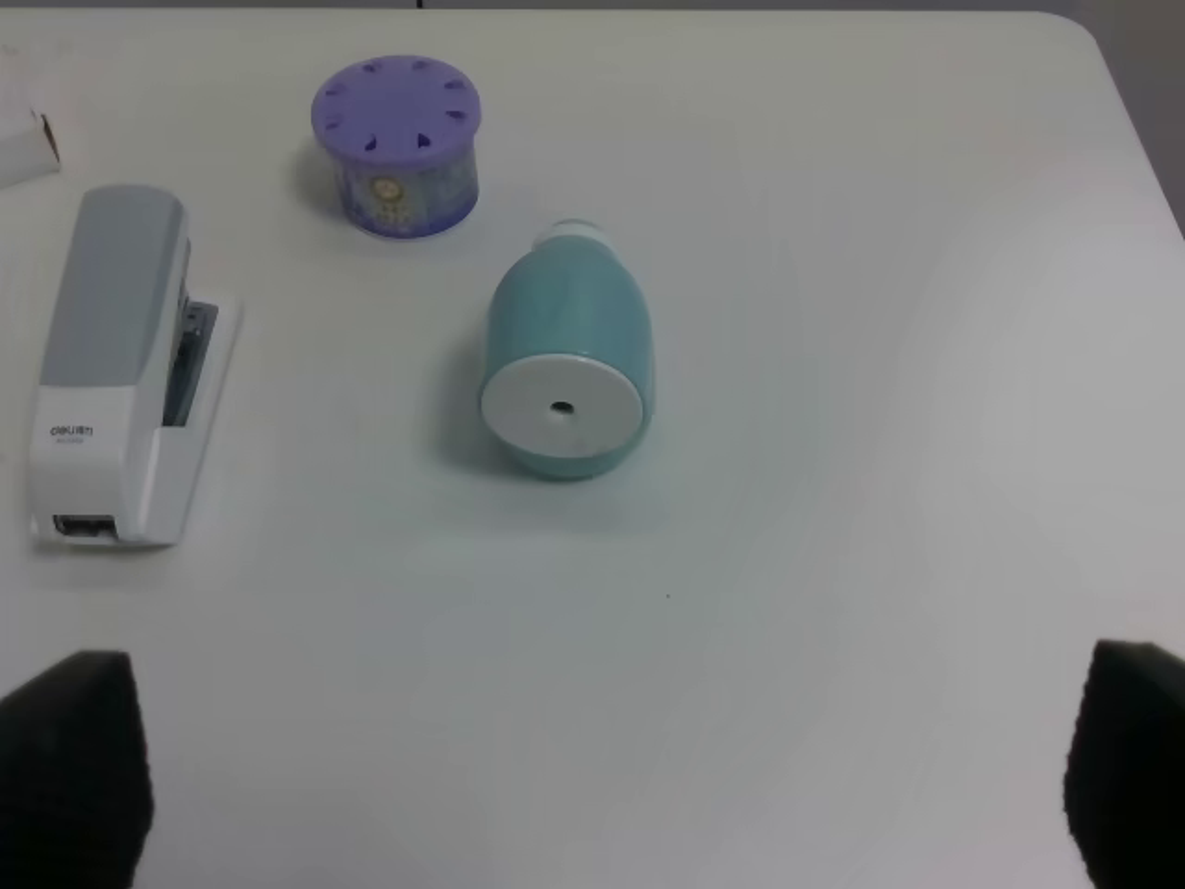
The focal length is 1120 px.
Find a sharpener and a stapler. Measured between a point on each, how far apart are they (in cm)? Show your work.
Sharpener: at (565, 362), depth ≈ 38.9 cm
Stapler: at (128, 362), depth ≈ 39.1 cm
Difference in the image plane ≈ 15.0 cm
Depth difference = 39.1 - 38.9 = 0.2 cm
Distance = √(difference in the image plane² + depth difference²) = √(15.0² + 0.2²) = 15.0 cm
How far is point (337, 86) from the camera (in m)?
0.50
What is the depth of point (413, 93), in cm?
50.4
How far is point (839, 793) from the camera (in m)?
0.37
